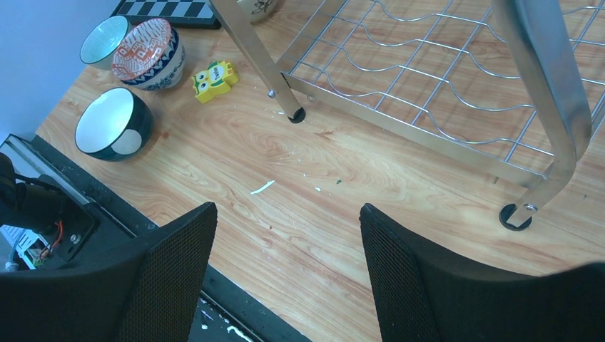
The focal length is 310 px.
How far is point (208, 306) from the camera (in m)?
0.34
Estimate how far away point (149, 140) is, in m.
0.49
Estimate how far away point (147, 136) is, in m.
0.46
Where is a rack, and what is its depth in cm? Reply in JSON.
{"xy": [463, 55], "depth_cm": 35.2}
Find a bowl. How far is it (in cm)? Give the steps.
Pixel: (114, 128)
Edges: (87, 154), (141, 100)
Apparent size = √((141 − 87)² + (154 − 100)²) = 76 px
Actual size ≈ 10.6 cm
Distance = focal length × actual size ÷ apparent size = 310 × 10.6 ÷ 76 = 43.2 cm
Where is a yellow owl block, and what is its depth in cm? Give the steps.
Pixel: (215, 80)
Edges: (196, 89), (235, 69)
Apparent size = √((235 − 196)² + (89 − 69)²) = 44 px
Actual size ≈ 6.9 cm
Distance = focal length × actual size ÷ apparent size = 310 × 6.9 ÷ 44 = 48.6 cm
